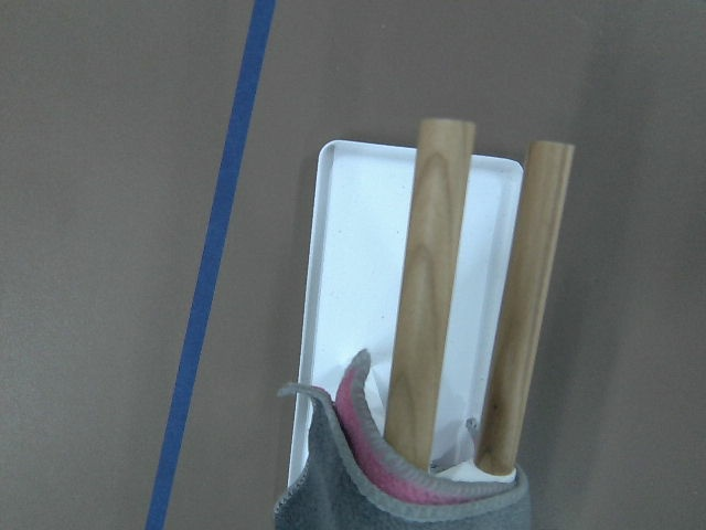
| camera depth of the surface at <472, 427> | 29.2 cm |
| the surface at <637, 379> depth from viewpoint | 29.3 cm |
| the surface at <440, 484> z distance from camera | 15.7 cm |
